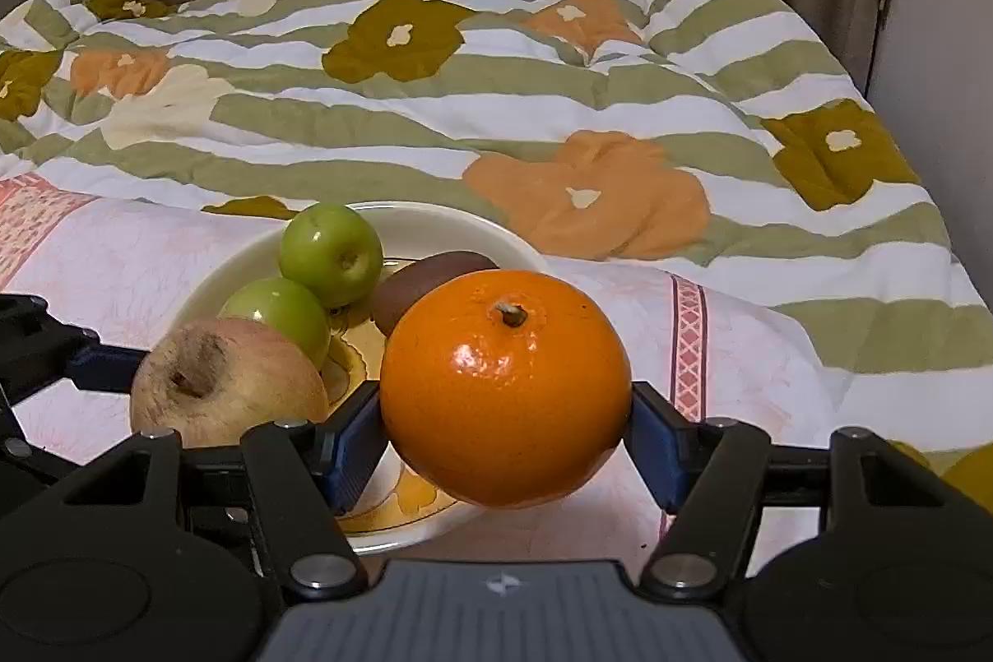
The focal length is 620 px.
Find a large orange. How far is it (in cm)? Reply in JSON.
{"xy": [503, 371], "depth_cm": 11.5}
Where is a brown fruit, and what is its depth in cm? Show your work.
Position in the image: (389, 296)
Edge pixels: (372, 316), (474, 252)
Size in pixels = √((474 - 372)² + (316 - 252)²) = 120 px
Real size ≈ 5.7 cm
Distance = focal length · real size / size in pixels = 620 · 5.7 / 120 = 29.4 cm
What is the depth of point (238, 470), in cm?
8.7
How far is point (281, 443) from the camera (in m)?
0.090
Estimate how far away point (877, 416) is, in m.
0.431
